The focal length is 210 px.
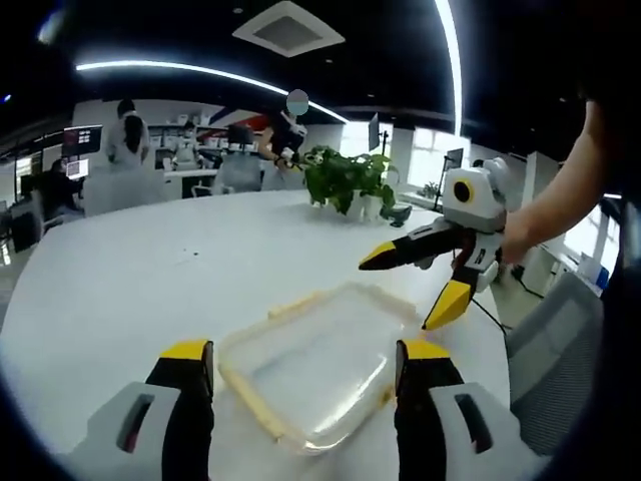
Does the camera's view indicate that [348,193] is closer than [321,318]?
No

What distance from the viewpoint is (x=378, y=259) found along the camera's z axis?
0.243 meters

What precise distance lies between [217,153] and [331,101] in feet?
10.147

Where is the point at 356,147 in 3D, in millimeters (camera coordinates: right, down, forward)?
(1180, -2615, 5365)

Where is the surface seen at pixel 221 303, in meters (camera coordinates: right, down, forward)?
(-0.127, 0.084, 0.268)

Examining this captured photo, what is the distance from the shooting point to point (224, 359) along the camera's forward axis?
18.3cm

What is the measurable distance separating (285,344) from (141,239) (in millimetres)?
452

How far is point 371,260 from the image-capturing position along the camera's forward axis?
0.245m

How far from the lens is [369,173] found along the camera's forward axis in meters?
0.708

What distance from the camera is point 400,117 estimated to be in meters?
4.735

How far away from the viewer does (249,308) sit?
27.1 cm

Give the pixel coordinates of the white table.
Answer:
[130,271]

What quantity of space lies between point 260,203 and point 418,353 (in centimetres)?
88.5

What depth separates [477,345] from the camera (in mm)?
224

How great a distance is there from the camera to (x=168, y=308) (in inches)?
9.06

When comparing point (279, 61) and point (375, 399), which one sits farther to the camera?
point (279, 61)

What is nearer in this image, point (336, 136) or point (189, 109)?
point (189, 109)

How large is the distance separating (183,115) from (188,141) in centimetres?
124.7
